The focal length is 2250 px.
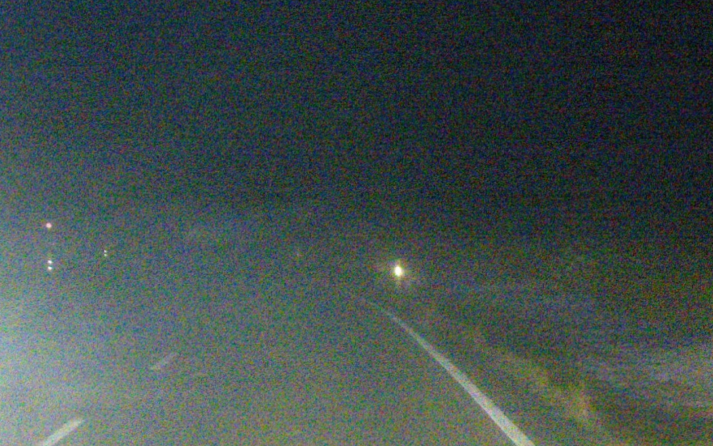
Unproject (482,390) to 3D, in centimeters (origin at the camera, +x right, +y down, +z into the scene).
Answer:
(129, 171, 2306)

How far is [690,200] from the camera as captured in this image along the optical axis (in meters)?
42.8

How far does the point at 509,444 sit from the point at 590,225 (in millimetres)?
45081

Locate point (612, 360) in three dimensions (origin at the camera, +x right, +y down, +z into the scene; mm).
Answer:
(3139, 1680, 27644)

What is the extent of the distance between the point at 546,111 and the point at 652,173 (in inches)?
467

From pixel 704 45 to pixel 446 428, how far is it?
23.2 meters

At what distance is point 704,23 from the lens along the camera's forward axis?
40.3m

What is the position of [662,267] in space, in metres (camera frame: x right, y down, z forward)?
(6.14, 0.88, 45.31)

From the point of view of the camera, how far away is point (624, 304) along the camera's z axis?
49.0 m

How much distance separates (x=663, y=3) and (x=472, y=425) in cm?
2690

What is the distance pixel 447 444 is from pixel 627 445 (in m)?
2.53

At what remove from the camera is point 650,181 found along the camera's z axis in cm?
5299

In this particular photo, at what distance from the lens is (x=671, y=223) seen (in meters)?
44.2

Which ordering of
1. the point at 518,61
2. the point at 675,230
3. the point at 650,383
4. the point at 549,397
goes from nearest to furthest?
1. the point at 549,397
2. the point at 650,383
3. the point at 675,230
4. the point at 518,61

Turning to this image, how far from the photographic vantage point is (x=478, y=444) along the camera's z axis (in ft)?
56.5

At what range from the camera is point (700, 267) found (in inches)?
1665

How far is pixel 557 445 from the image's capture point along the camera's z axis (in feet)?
55.5

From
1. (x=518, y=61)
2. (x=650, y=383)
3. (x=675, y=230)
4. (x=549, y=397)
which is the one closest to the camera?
(x=549, y=397)

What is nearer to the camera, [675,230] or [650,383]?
[650,383]

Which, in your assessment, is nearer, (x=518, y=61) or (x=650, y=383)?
(x=650, y=383)

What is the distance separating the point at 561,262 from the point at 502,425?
4199 cm

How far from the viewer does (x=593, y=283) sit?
178 feet
